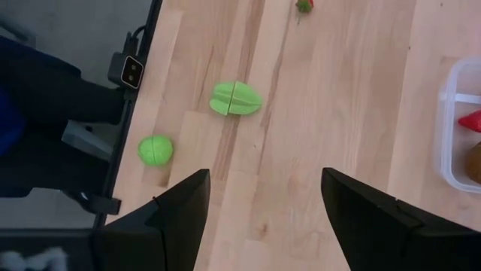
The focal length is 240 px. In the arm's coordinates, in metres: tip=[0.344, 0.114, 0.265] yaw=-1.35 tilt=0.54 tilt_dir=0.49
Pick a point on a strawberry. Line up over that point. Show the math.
Strawberry: pixel (470, 121)
Going straight down, the gripper lands at: (274, 176)
Error right in the image ≈ 0.268 m
Error up in the image ≈ 0.074 m
Image right, in the arm's axes = (cos(yaw), sin(yaw)) = (cos(-1.35), sin(-1.35)) = (0.219, -0.976)
Image up, in the arm's axes = (-sin(yaw), cos(yaw)) = (0.976, 0.219)
Move = error right * image right + error up * image up = 0.268 * (0.219, -0.976) + 0.074 * (0.976, 0.219) = (0.131, -0.245) m
Goal = tip + move = (0.344, 0.114) + (0.131, -0.245) = (0.475, -0.131) m
Distance to move = sqrt(0.131^2 + (-0.245)^2) = 0.278 m
Already lined up (within 0.02 m)? 0.278 >= 0.02, so no
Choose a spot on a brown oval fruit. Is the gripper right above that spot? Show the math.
Brown oval fruit: pixel (473, 155)
Going straight down, the gripper lands at: (274, 176)
Error right in the image ≈ 0.259 m
Error up in the image ≈ 0.027 m
Image right, in the arm's axes = (cos(yaw), sin(yaw)) = (cos(-1.35), sin(-1.35)) = (0.219, -0.976)
Image up, in the arm's axes = (-sin(yaw), cos(yaw)) = (0.976, 0.219)
Move = error right * image right + error up * image up = 0.259 * (0.219, -0.976) + 0.027 * (0.976, 0.219) = (0.083, -0.247) m
Goal = tip + move = (0.344, 0.114) + (0.083, -0.247) = (0.427, -0.133) m
Distance to move = sqrt(0.083^2 + (-0.247)^2) = 0.261 m
Lined up (within 0.02 m)? 0.261 >= 0.02, so no
